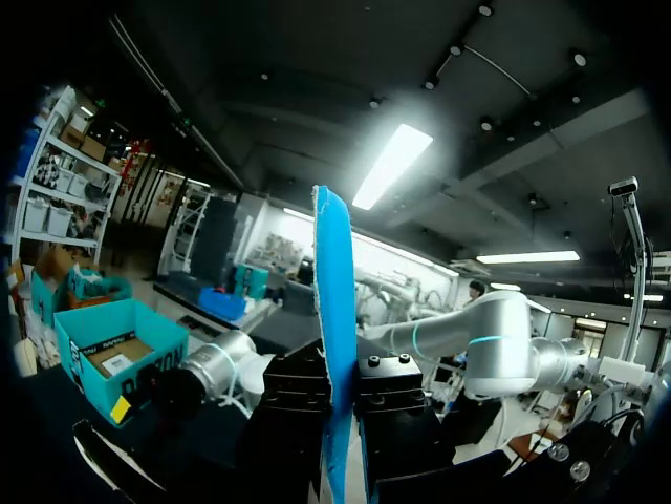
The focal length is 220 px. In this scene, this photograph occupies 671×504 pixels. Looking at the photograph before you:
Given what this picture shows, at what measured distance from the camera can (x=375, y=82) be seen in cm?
157.2

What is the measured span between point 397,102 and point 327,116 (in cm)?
91.6

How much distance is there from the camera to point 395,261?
14.210 feet

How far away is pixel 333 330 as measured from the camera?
0.243 ft

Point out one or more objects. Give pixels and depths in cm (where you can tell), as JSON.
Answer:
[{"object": "teal shoebox", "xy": [110, 341]}, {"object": "insole", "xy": [331, 315], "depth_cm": 7.4}]

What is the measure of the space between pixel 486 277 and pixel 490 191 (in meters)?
2.91

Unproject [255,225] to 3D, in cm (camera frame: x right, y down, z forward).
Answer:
(-167.7, -63.2, 409.7)

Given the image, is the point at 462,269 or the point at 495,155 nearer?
the point at 495,155

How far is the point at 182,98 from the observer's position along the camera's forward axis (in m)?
1.67

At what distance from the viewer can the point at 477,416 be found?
4.034 feet

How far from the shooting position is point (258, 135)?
10.023ft

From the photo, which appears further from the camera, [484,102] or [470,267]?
[470,267]

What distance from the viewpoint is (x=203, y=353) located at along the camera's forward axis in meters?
0.35

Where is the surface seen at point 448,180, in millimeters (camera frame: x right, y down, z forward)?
(1299, -936, 2348)

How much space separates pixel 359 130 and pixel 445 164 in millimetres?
1098

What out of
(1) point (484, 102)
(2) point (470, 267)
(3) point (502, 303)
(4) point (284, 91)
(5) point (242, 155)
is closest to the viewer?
(3) point (502, 303)

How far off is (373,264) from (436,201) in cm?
188.4

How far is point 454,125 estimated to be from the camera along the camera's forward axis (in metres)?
1.66
